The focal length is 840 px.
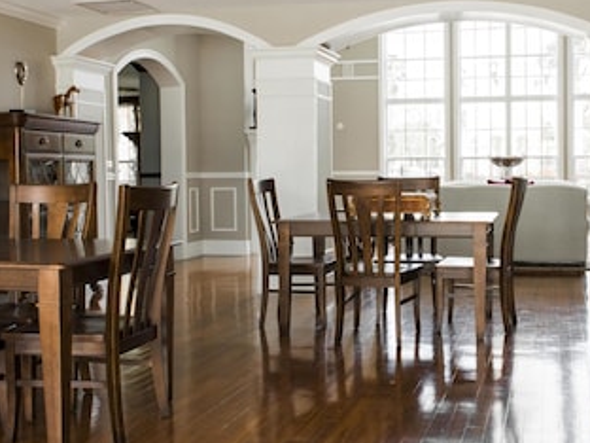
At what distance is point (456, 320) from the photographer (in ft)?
18.1

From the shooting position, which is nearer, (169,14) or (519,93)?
(169,14)

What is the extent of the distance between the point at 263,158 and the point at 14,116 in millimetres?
1949

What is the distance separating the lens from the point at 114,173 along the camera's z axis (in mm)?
8386

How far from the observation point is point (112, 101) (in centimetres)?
834

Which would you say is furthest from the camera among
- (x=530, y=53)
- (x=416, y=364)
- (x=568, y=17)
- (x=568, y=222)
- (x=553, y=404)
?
(x=530, y=53)

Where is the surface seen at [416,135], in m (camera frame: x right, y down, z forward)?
(1.99, -1.40, 13.59)

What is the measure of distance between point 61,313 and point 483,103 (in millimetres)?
11379

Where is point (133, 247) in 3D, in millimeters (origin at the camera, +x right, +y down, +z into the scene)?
(-595, 93, 3263)

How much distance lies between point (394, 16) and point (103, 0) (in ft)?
7.52

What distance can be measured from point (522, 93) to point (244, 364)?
9986mm

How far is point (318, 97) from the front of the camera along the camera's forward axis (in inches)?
281

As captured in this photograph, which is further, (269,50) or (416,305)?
(269,50)

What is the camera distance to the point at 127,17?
7363mm

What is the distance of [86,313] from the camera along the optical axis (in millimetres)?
3632

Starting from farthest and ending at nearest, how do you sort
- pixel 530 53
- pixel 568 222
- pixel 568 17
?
pixel 530 53 > pixel 568 222 > pixel 568 17

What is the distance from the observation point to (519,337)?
4829mm

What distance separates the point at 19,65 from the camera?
711 centimetres

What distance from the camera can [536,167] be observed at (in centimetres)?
1316

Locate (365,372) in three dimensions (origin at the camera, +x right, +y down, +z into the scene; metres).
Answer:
(0.35, 0.74, 4.17)

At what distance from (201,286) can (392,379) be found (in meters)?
3.78

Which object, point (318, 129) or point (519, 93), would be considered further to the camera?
point (519, 93)

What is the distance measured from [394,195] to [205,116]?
627cm
